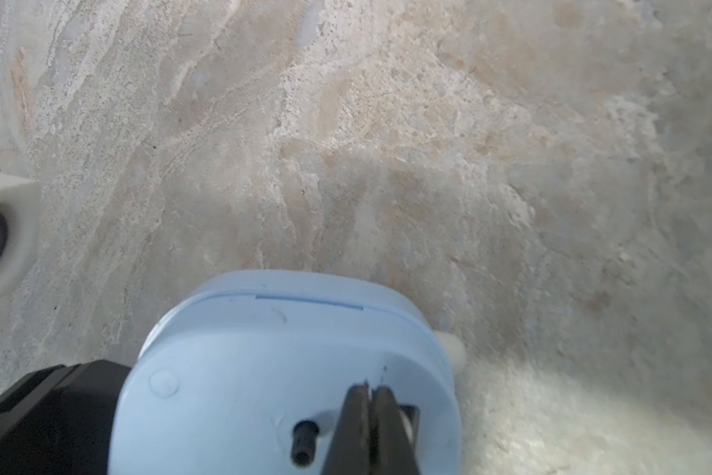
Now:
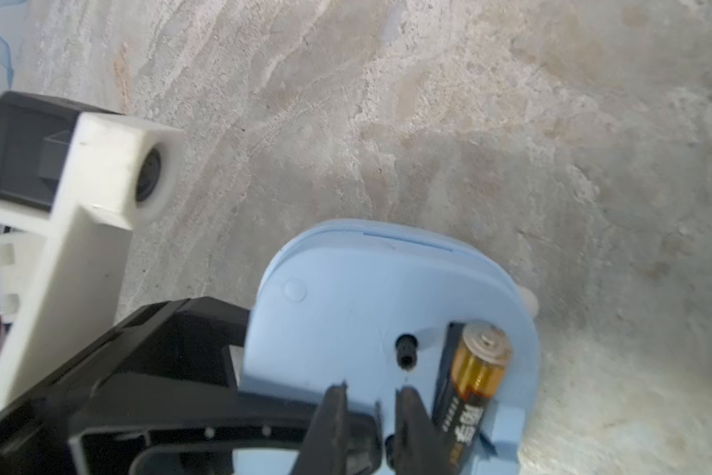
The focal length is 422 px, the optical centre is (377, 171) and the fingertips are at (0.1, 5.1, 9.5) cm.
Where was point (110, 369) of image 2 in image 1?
out of view
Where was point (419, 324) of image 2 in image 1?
[318, 406]
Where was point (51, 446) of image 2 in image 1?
out of view
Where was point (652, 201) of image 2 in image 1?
[591, 223]
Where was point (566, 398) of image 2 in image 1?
[507, 444]
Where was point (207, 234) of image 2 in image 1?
[121, 265]
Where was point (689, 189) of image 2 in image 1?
[629, 210]
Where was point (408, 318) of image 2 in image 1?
[304, 401]
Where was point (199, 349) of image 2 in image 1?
[84, 433]
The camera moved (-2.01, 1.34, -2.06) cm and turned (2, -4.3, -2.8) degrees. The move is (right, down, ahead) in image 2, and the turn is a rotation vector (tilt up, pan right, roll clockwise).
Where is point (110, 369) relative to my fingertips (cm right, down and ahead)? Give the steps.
Same point in image 1: out of view, so can't triangulate
Depth ≈ 13.0 cm
Right of the camera ≈ -8.2 cm
Down from the camera ≈ 5.7 cm
Offset = (right, down, depth) - fingertips = (-8.2, 5.7, 13.0) - (0.1, 5.1, 9.5) = (-8.3, 0.6, 3.5) cm
Would closing now pinch that exact spot? no
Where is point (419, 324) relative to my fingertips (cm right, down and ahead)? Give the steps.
Same point in image 1: (318, 406)
Lens distortion: small
Corrected for the turn = (318, 406) rotated by (-2, 4.3, 2.8) degrees = (337, 421)
Parallax in y = 421 - 324 = 97 px
Pixels from centre = 421 - 171 = 250 px
Depth = (focal length × move down - pixels from centre × move ahead) / parallax = (422 × 1.34 - 250 × (-2.06)) / 97 = (565.48 - (-515)) / 97 = 1080.48 / 97 = 11.1 cm
Right of the camera ≈ 1.1 cm
Down from the camera ≈ 3.8 cm
Offset = (right, down, depth) - fingertips = (1.1, 3.8, 11.1) - (0.1, 5.1, 9.5) = (1.0, -1.3, 1.6) cm
Would closing now pinch that exact spot? no
